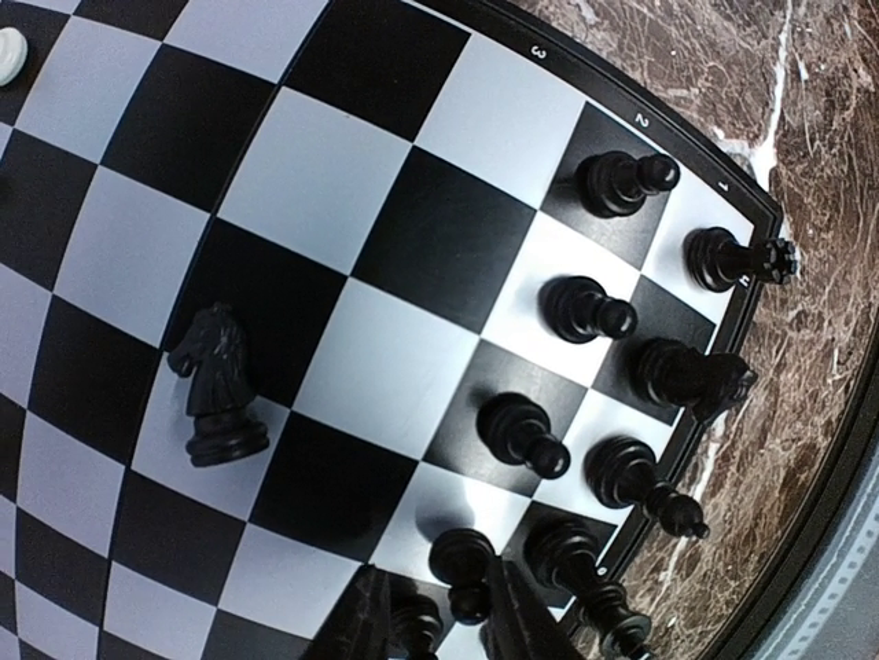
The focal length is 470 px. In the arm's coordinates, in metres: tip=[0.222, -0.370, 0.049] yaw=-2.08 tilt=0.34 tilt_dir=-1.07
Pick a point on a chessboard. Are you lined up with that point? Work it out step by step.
Chessboard: pixel (346, 171)
Spot straight below the gripper: (434, 569)
Gap right in the image ≈ -0.014 m
Gap up in the image ≈ 0.087 m
Image right, in the arm's axes = (cos(yaw), sin(yaw)) = (cos(-2.08), sin(-2.08)) = (-0.487, -0.873)
Image up, in the arm's axes = (-sin(yaw), cos(yaw)) = (0.873, -0.487)
Move = gap right * image right + gap up * image up = -0.014 * (-0.487, -0.873) + 0.087 * (0.873, -0.487) = (0.083, -0.030) m
Target = tip + move = (0.222, -0.370) + (0.083, -0.030) = (0.305, -0.400) m
Length of the move = sqrt(0.083^2 + (-0.030)^2) = 0.088 m
Lined up (within 0.02 m)? 0.088 >= 0.02, so no
